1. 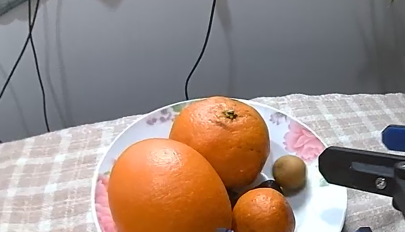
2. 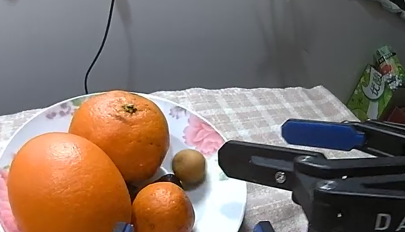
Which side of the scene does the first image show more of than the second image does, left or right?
left
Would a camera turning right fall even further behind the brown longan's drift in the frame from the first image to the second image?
yes
